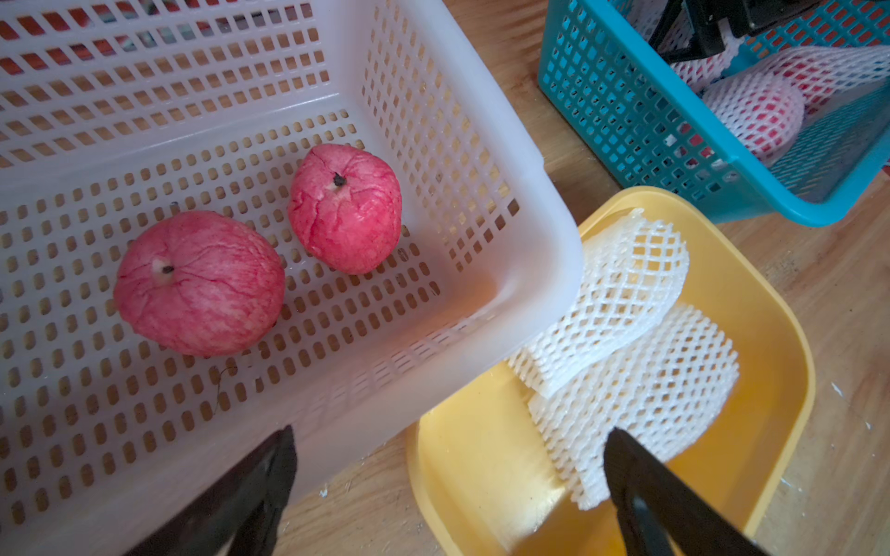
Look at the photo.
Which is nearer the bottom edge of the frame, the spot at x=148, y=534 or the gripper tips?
the spot at x=148, y=534
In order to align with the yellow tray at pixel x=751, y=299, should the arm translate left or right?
right
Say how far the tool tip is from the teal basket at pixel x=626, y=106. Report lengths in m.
0.255 meters
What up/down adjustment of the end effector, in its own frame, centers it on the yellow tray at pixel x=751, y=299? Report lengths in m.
down by 0.025 meters
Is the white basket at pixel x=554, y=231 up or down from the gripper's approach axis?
up
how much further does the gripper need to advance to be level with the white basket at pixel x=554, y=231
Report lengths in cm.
7.3 centimeters
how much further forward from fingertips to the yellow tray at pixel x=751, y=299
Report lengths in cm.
11.8 centimeters
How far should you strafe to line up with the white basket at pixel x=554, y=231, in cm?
right by 4.8 centimeters
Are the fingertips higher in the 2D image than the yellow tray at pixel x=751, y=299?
no
